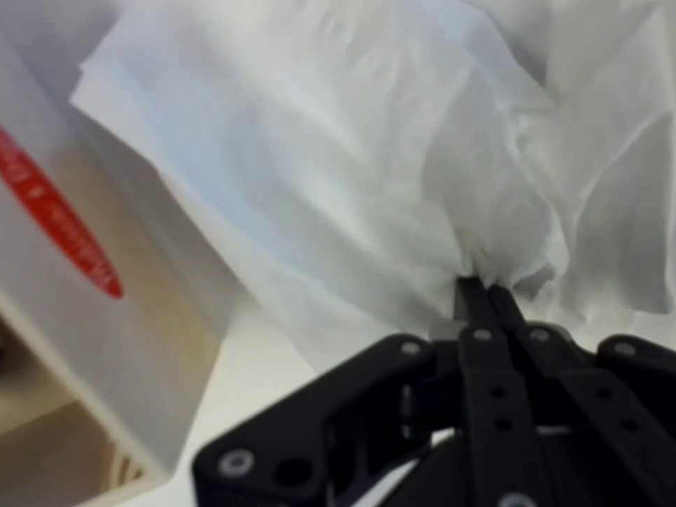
**What is the distance between the spot at (506, 203) and the spot at (603, 231), measured point to point, in inches? Answer in JSON.**
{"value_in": 1.3}

**Which has the larger depth value, the spot at (43, 303) or the spot at (506, 203)? Answer in JSON.**
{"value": "spot at (506, 203)"}

**How far does the spot at (603, 231) lie from the point of view of this shot, in inches? Answer in JSON.**
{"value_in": 6.1}

**Depth of the spot at (507, 228) from the viewer, in inches? Answer in JSON.**
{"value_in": 6.0}

**If you stretched a string from the spot at (43, 303) straight to the spot at (530, 92), how long would it be, in inches? Answer in JSON.**
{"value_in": 5.4}

